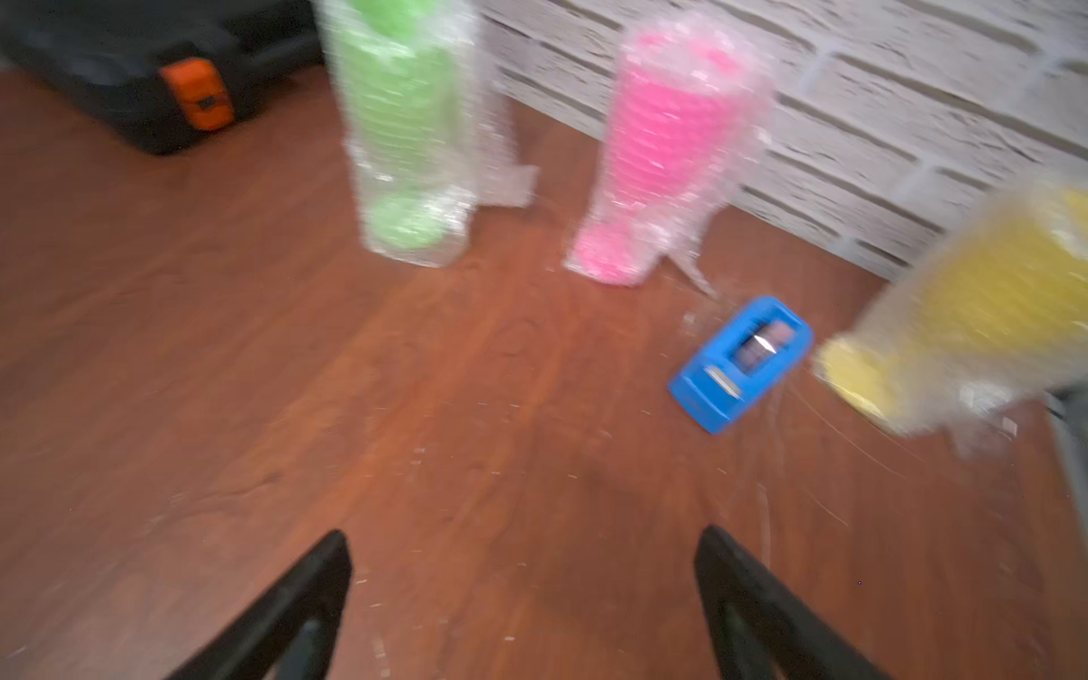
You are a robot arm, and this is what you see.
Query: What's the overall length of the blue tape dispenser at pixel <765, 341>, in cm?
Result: 12.3
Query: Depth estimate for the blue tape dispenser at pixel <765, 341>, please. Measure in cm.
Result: 29.2
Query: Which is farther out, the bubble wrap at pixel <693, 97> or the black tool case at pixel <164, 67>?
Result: black tool case
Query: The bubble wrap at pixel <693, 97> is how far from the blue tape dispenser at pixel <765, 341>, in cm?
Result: 17.3
